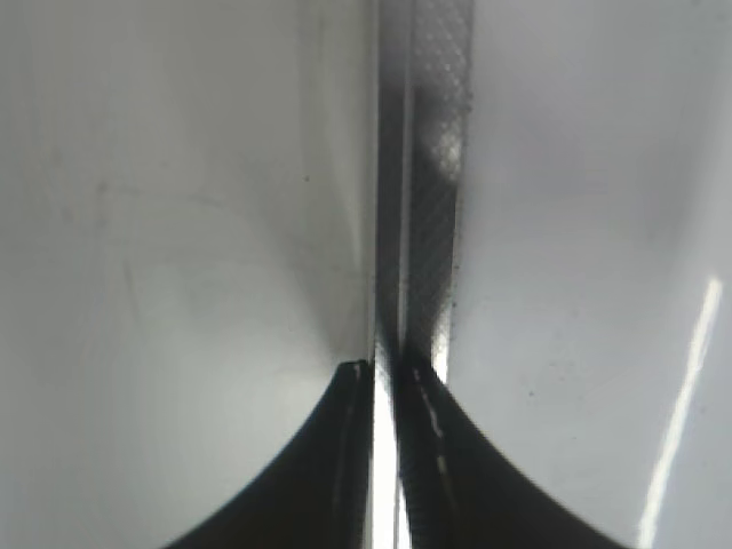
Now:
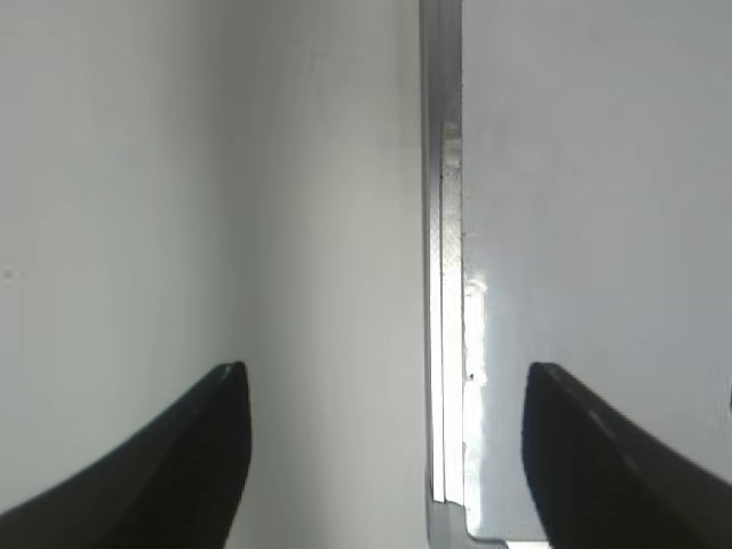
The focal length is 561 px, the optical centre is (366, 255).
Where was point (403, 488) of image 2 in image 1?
out of view
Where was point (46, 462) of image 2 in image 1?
out of view
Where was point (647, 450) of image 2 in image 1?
on the gripper
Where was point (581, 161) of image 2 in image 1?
[725, 427]
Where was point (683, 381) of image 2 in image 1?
out of view
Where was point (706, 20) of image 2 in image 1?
out of view
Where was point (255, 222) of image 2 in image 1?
[30, 523]
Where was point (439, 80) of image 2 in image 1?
[448, 268]
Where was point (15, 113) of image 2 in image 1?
out of view
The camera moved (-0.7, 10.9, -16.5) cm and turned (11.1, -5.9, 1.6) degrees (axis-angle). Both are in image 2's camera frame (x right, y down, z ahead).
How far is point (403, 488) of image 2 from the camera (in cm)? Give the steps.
Match in image 1: out of view, so can't triangulate
Depth ~ 31.6 cm
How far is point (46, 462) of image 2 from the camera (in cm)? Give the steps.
Match in image 1: out of view, so can't triangulate
Depth ~ 31.7 cm
